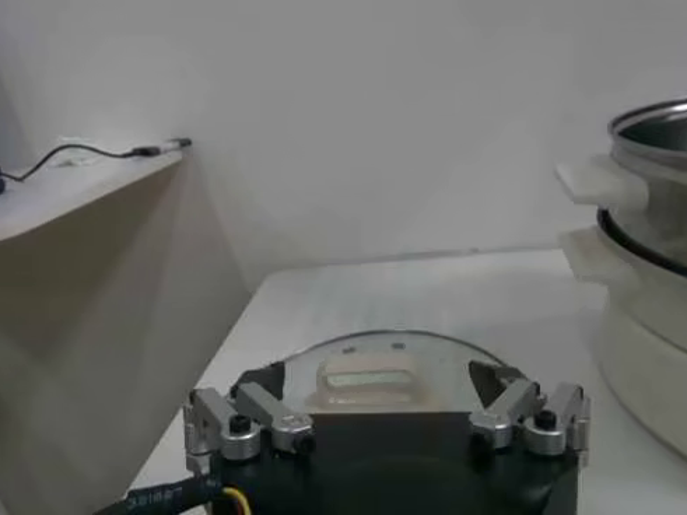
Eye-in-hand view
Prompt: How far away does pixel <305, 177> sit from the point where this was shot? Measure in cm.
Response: 67.9 cm

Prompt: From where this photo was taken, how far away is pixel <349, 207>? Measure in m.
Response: 0.688 m

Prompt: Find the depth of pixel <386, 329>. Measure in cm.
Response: 52.3 cm

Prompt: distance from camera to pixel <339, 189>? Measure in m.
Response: 0.679 m

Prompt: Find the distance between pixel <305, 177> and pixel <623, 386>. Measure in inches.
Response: 18.9 in

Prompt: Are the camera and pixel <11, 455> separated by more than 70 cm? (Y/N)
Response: Y

